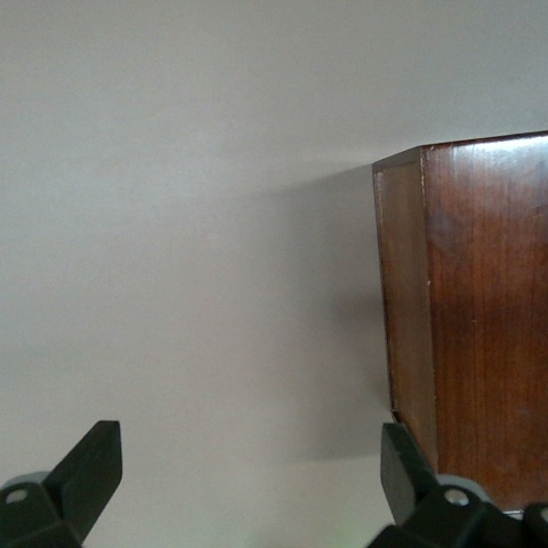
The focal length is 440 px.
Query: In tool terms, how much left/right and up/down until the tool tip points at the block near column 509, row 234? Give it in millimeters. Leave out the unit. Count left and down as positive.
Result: -202, -81
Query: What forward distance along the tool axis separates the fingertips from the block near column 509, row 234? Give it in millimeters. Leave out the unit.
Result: 209
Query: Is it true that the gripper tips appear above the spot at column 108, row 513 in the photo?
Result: yes
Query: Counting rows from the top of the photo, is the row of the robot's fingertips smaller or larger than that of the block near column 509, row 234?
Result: larger
